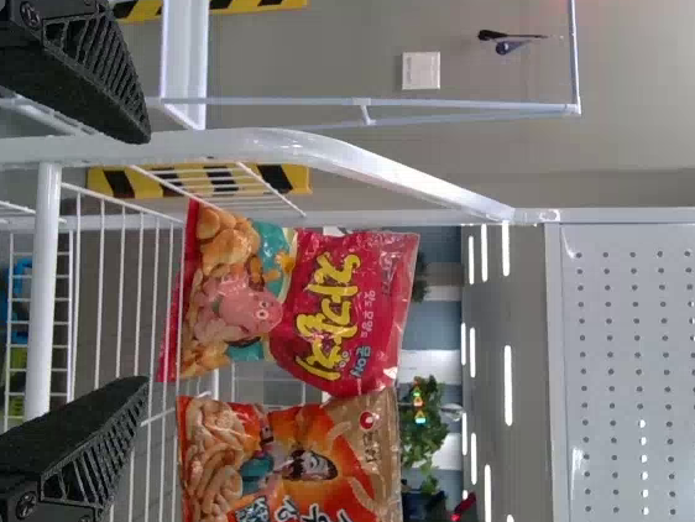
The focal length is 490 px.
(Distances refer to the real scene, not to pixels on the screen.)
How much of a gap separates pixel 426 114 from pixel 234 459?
1296 mm

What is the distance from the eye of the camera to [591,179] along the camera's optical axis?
149.3cm

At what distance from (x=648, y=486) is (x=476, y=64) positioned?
1.351m

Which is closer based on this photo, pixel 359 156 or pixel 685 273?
pixel 359 156

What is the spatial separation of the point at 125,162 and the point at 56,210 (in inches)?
1.99

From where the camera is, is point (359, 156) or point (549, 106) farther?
point (549, 106)

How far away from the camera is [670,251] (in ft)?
1.529

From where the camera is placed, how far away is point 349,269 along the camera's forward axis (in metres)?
0.447

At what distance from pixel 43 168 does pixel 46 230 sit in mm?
36

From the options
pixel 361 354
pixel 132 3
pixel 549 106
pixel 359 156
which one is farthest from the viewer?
pixel 132 3

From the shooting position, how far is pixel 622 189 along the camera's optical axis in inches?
61.16

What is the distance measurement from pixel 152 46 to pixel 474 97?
1.131 meters

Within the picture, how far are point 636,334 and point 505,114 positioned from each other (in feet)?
3.306

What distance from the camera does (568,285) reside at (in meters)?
0.475

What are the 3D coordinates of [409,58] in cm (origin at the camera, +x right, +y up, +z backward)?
(19.9, 64.7, -154.9)

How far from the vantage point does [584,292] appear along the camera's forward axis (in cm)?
47.2

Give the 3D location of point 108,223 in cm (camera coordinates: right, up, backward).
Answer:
(-26.2, 4.1, -52.5)

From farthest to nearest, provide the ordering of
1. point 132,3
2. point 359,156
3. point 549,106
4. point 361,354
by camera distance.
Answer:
point 132,3, point 549,106, point 361,354, point 359,156

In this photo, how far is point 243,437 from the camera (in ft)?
1.430

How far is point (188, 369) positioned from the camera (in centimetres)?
44.8

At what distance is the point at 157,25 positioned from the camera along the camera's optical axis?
1695mm

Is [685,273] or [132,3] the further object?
[132,3]

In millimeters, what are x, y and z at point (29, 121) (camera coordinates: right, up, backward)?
(-932, 407, -1392)
